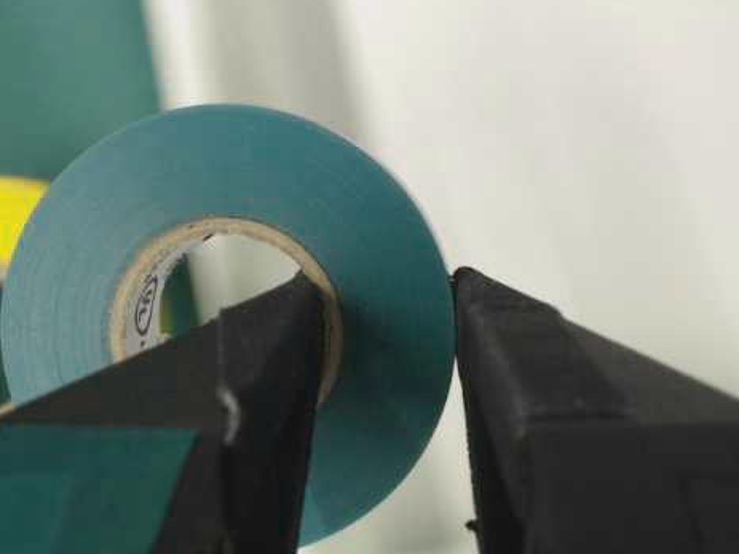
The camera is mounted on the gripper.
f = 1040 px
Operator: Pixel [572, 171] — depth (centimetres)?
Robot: 25.3 cm
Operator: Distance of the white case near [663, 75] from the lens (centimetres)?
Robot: 25.6 cm
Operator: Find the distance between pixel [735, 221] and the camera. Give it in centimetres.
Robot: 25.2 cm
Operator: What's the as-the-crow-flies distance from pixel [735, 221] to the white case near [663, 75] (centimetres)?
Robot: 4.0 cm
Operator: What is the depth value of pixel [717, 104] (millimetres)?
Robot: 255 mm
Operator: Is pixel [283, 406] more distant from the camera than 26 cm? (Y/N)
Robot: N
